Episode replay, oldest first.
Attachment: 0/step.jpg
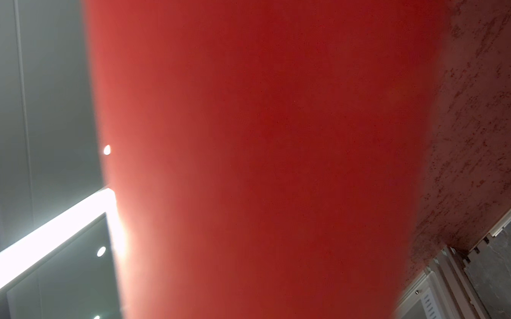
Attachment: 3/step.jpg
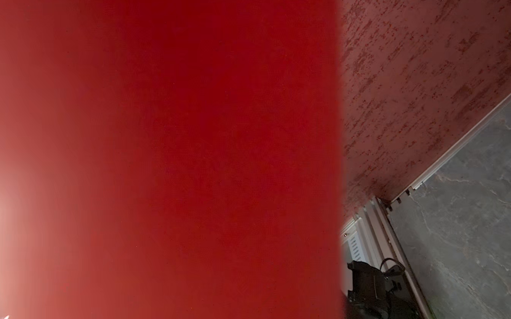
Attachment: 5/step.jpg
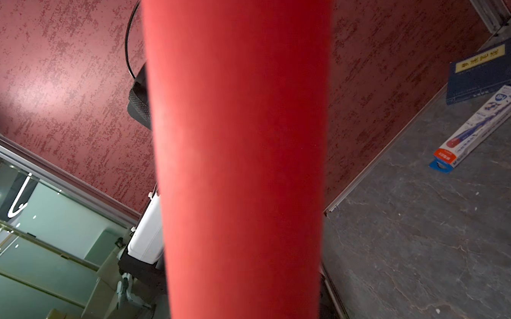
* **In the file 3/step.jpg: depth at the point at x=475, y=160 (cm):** 53.2
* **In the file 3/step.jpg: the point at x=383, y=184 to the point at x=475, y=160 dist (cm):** 22.5
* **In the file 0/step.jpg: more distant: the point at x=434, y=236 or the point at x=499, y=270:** point at x=434, y=236
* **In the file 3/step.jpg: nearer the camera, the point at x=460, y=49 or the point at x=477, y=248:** point at x=477, y=248
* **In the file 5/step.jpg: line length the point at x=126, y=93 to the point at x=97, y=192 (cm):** 28.9
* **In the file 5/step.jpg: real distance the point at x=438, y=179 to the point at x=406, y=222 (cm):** 10.9
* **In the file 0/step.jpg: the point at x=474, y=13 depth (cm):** 49.3
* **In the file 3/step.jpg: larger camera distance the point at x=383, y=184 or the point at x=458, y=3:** point at x=383, y=184
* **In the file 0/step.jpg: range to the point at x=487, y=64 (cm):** 51.5
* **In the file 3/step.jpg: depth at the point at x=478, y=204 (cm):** 48.9
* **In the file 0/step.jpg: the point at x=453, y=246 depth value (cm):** 66.2
